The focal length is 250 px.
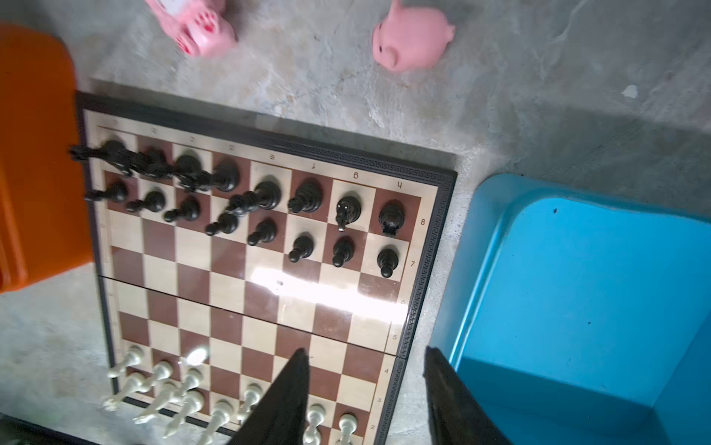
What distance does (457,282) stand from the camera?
177 mm

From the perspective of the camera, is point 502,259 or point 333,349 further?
point 333,349

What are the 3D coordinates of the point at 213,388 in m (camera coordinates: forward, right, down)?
(0.243, -0.149, 0.154)

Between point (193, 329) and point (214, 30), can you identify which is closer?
point (214, 30)

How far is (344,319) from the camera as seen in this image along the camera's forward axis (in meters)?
0.20

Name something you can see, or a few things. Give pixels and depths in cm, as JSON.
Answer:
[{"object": "blue tray", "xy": [577, 270], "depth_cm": 18.5}]

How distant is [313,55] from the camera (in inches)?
6.86

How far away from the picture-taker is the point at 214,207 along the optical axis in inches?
7.65

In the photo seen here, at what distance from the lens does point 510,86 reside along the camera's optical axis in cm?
16.5

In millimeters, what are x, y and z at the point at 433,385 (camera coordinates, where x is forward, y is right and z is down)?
(80, 22, 50)

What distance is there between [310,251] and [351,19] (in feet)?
0.50

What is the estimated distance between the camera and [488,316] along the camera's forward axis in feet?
0.67

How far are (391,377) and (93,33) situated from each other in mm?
344

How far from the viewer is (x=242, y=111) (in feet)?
0.62

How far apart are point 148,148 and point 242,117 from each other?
0.243ft

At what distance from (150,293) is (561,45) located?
360 mm

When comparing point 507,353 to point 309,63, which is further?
point 507,353

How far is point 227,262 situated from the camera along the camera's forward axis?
8.06 inches
